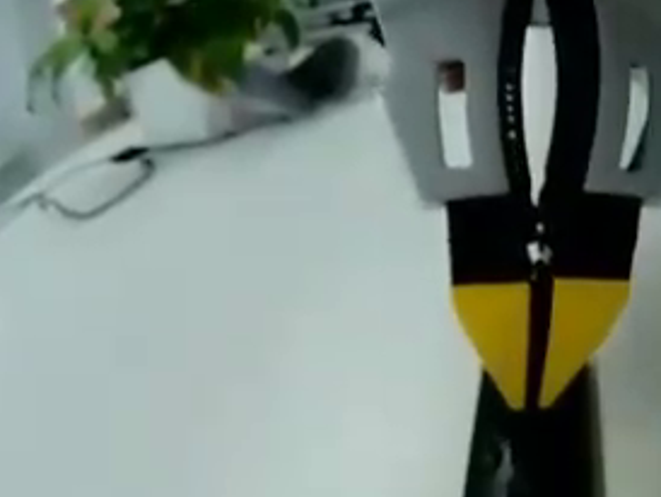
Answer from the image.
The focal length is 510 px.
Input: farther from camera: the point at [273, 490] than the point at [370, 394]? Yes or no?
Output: No.
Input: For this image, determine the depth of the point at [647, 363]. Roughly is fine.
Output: Roughly 177 mm.
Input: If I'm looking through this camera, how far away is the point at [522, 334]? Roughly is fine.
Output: Roughly 138 mm.
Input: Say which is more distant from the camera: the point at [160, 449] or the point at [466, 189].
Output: The point at [160, 449].
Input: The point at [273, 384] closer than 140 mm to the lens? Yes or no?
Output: No.
